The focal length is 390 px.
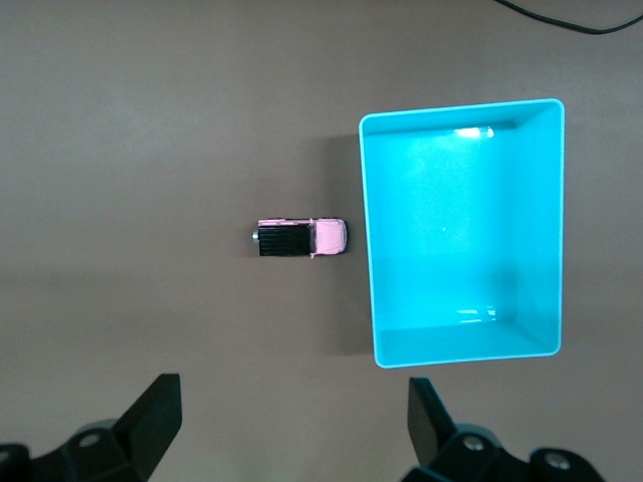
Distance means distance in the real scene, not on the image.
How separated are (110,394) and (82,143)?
1.301ft

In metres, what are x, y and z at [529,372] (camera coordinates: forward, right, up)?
(0.608, 0.325, -0.204)

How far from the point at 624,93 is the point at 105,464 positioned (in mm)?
705

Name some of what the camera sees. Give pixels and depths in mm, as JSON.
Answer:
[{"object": "bin", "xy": [462, 301], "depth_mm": 590}, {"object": "jeep", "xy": [301, 237], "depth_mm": 541}]

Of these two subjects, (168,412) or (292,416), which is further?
(292,416)

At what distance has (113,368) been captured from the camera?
618 mm

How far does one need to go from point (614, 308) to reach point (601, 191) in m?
0.18

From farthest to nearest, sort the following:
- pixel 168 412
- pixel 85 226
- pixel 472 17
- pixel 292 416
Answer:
pixel 292 416, pixel 85 226, pixel 472 17, pixel 168 412

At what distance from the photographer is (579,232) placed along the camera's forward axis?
573 millimetres

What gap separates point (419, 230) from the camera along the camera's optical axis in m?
0.58

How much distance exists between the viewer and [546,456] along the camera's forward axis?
0.320 ft

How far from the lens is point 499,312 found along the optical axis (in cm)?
58.7

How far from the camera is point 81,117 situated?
55.8cm

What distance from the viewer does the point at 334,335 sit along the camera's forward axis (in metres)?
0.60

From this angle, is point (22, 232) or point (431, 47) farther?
point (22, 232)

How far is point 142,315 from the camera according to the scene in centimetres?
60.4

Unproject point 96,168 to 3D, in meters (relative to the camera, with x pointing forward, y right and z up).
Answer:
(0.569, -0.335, 0.110)

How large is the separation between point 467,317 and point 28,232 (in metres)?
0.68
